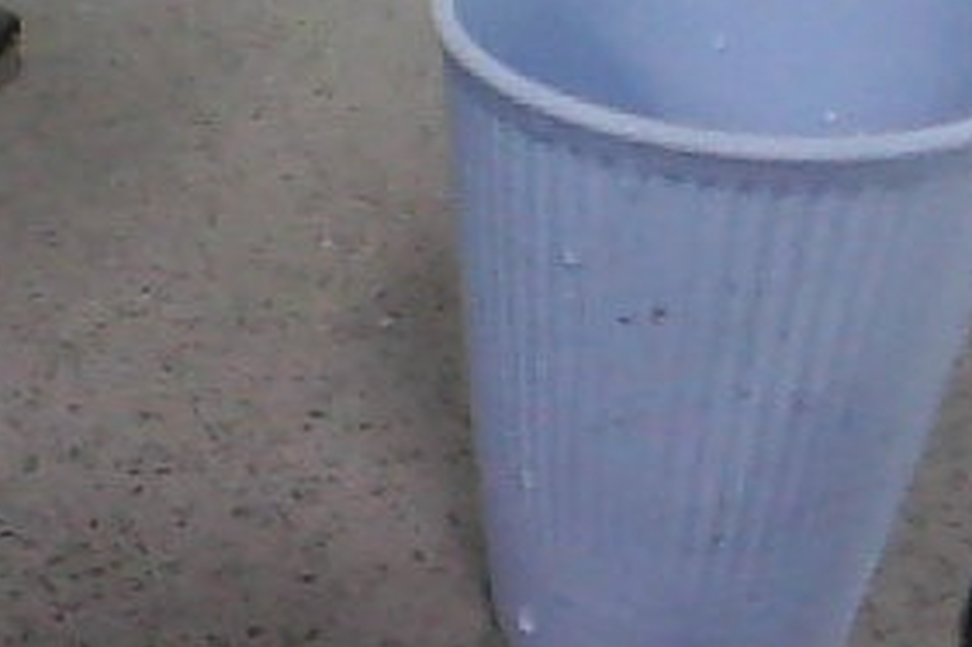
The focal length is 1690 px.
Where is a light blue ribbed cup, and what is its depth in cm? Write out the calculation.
Position in the image: (748, 309)
Edge pixels: (457, 207), (939, 400)
Span in pixels = sqrt((939 - 457)^2 + (400 - 207)^2) = 519 px
Actual span ≈ 6.7 cm
Depth = focal length * actual span / span in pixels = 1690 * 6.7 / 519 = 21.8 cm
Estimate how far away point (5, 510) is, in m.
0.298
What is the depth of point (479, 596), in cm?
27.9
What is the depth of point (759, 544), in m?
0.223
